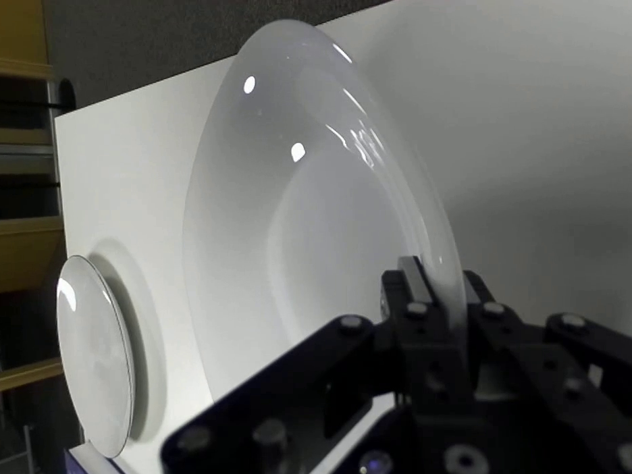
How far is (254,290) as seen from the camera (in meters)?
0.28

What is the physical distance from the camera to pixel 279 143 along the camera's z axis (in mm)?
251

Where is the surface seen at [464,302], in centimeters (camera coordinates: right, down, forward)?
(4.1, 1.8, 13.5)

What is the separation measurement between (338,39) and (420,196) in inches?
6.64

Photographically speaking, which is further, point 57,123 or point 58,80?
point 58,80

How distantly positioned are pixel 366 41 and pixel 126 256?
381 mm

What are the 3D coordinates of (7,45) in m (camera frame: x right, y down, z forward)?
(-1.529, -0.955, 2.559)

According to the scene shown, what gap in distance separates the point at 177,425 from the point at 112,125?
1.045 ft

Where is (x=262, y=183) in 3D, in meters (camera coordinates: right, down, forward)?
(-0.028, -0.028, 0.266)

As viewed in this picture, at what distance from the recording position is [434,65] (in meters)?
0.24

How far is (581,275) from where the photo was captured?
0.20 metres

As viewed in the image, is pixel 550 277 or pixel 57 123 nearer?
pixel 550 277

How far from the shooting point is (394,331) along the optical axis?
4.77 inches

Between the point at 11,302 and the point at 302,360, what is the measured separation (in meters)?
3.71

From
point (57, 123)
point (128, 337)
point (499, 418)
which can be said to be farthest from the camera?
point (57, 123)

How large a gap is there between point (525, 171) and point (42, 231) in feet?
8.78

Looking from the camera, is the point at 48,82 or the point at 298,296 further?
the point at 48,82

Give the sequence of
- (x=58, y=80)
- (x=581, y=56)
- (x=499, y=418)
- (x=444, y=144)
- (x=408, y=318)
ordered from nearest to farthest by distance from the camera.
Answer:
(x=499, y=418) → (x=408, y=318) → (x=581, y=56) → (x=444, y=144) → (x=58, y=80)

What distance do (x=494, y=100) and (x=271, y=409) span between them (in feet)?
0.60

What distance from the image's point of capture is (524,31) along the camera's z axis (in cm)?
20.8

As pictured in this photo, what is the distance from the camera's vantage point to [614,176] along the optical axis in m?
0.19

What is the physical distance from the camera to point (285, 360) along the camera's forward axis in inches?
4.24

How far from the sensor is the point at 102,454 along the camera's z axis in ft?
1.91
